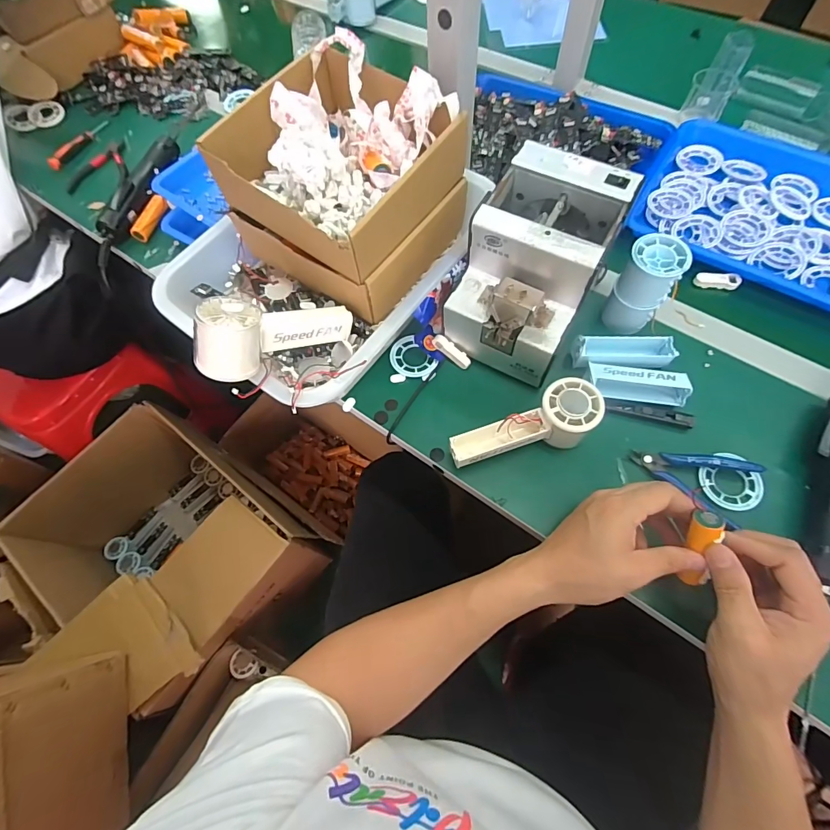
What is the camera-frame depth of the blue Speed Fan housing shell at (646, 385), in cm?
46.7
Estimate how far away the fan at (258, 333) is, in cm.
43.4
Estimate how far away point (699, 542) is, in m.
0.348
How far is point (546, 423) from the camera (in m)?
0.414
